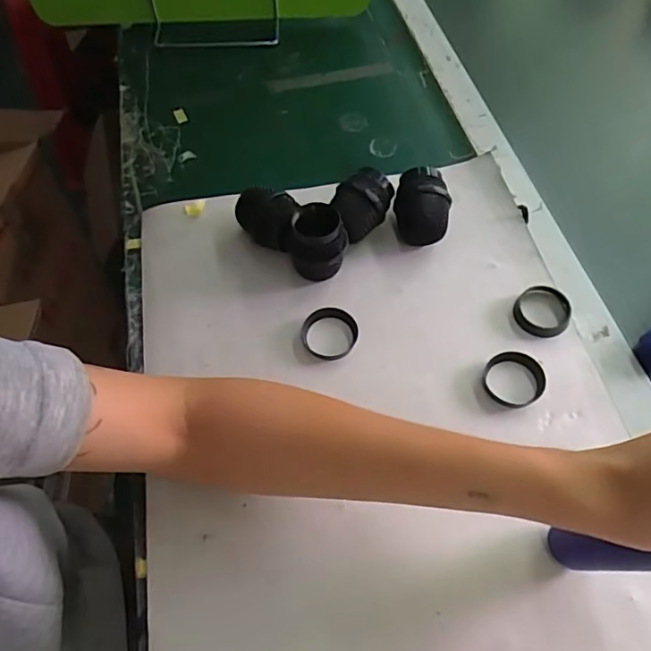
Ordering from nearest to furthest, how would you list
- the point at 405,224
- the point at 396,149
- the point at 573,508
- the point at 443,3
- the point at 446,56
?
the point at 573,508, the point at 405,224, the point at 396,149, the point at 446,56, the point at 443,3

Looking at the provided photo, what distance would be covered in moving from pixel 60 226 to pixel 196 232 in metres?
0.69

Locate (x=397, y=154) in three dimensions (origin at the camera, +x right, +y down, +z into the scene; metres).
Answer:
(0.073, -0.174, 0.525)

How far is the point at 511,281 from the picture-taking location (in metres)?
0.44

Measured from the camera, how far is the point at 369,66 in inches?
23.62

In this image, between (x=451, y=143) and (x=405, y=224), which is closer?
(x=405, y=224)

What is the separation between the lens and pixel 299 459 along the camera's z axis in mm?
292

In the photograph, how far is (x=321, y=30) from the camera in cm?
63.6

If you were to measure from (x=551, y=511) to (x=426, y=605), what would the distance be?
0.12 metres

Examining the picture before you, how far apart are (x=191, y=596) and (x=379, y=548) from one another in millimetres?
122

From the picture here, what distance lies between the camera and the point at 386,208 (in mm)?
458

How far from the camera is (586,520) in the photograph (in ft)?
0.79

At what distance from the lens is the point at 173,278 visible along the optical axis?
458mm

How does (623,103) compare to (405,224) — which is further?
(623,103)

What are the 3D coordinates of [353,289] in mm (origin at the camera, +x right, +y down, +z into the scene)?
(24, -31, 441)

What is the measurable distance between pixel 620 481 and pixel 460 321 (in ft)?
0.67

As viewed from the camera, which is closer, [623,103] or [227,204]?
[227,204]

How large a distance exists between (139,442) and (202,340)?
14.9cm

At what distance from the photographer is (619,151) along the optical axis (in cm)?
112.5

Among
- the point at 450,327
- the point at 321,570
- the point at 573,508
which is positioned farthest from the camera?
the point at 450,327

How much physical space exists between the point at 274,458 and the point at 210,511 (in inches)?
3.53

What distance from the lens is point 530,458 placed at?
252 millimetres

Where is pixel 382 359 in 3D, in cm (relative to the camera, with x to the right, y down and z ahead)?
(4.4, 2.7, 40.2)
